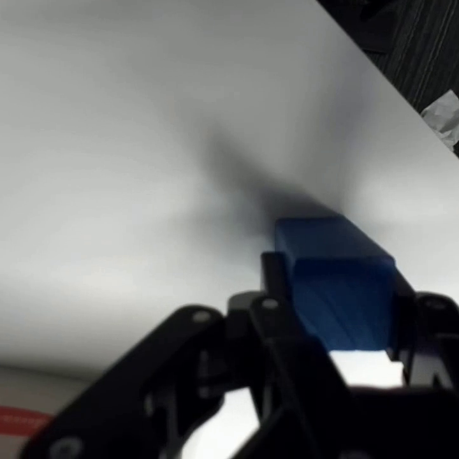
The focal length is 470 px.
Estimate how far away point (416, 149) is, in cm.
19.1
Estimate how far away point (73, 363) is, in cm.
20.5
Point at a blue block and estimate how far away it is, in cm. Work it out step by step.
Position in the image: (340, 266)
Edges: (289, 283), (394, 283)
Size in the image = 394 − 289 = 105 px
Physical size ≈ 3.1 cm
Depth = focal length × physical size ÷ size in the image = 470 × 3.1 ÷ 105 = 13.9 cm
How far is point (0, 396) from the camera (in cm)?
18.7
